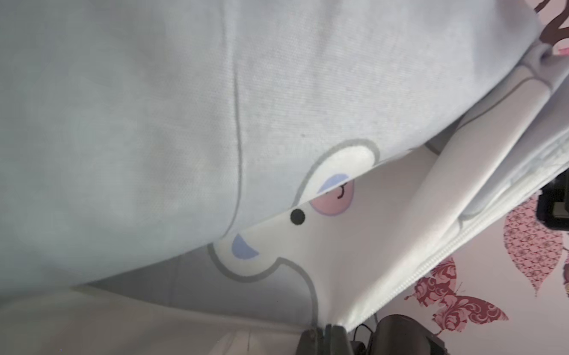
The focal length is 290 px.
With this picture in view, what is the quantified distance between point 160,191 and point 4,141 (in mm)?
25

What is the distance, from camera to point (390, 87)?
78mm

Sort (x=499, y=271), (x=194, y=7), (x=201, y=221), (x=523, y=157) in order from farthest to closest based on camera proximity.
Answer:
(x=499, y=271) > (x=523, y=157) > (x=201, y=221) > (x=194, y=7)

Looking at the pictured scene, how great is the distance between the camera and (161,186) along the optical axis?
6.6 cm

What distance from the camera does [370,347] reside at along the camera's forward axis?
0.305m

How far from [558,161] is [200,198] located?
13.5 centimetres

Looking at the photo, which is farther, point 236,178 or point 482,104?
point 482,104

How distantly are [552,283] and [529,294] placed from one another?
0.145 ft

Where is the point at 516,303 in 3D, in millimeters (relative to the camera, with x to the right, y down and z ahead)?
(461, 235, 512)

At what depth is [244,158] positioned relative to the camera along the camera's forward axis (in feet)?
0.232

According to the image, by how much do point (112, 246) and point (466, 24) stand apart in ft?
0.358

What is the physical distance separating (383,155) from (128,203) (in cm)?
7.0

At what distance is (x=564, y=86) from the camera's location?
10.0 centimetres

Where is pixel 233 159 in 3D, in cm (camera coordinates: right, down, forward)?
(-1.2, -0.4, 7.0)

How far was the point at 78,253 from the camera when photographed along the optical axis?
0.068 metres

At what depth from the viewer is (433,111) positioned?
0.089 metres

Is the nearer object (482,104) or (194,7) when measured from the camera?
(194,7)

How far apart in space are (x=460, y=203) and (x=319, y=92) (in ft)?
0.213

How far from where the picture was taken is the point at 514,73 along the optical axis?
0.322 ft

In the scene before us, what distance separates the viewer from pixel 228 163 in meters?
0.070

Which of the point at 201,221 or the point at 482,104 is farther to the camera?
the point at 482,104

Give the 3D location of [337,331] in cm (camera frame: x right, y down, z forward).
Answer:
(1.6, 4.4, 8.4)

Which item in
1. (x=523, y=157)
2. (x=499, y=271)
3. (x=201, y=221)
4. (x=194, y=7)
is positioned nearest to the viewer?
(x=194, y=7)
